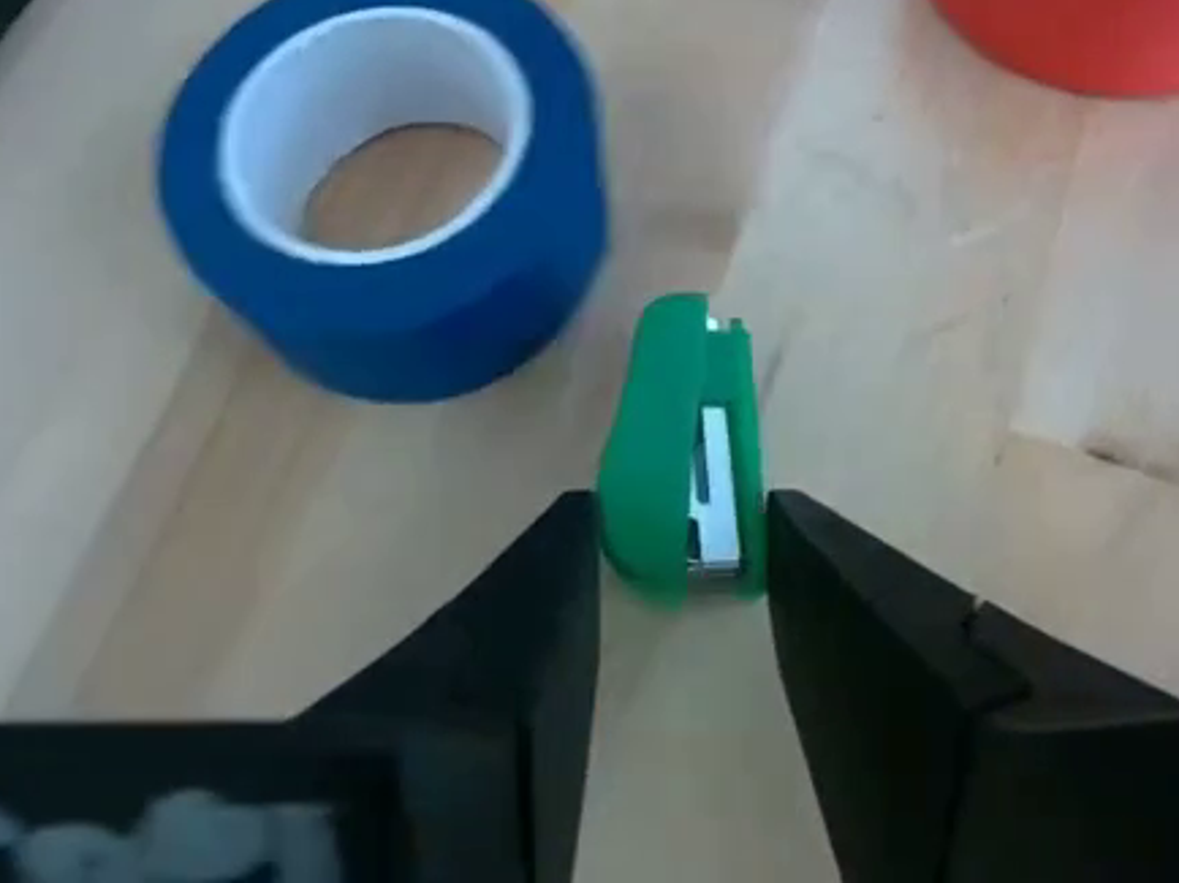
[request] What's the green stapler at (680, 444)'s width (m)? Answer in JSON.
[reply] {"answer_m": 0.020}
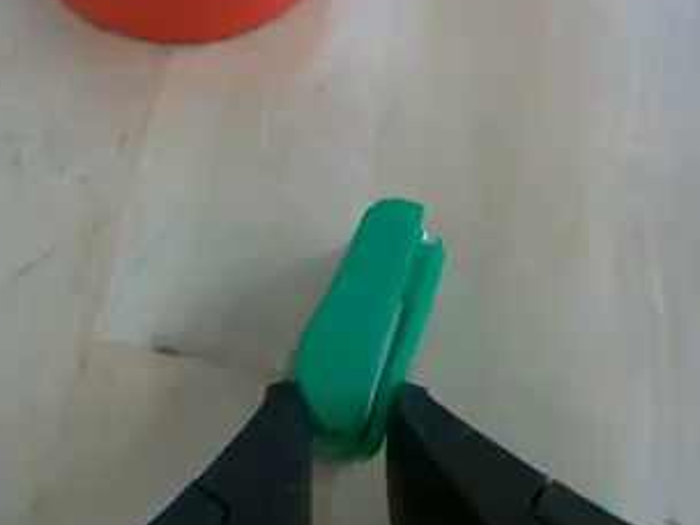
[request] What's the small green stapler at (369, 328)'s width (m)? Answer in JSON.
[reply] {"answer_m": 0.015}
